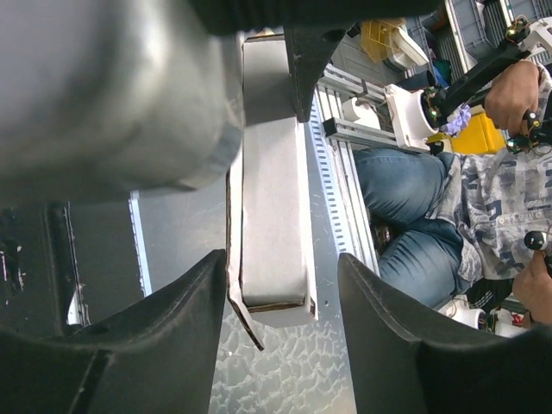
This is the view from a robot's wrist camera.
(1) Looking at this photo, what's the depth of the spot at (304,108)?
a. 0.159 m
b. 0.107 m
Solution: a. 0.159 m
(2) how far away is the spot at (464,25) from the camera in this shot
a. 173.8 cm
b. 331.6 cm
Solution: b. 331.6 cm
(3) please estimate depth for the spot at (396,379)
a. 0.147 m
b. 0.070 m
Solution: b. 0.070 m
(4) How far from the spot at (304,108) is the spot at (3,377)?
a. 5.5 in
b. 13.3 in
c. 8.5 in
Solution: a. 5.5 in
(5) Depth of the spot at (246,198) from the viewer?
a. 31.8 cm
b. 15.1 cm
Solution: b. 15.1 cm
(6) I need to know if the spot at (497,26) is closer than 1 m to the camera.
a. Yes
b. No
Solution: b. No
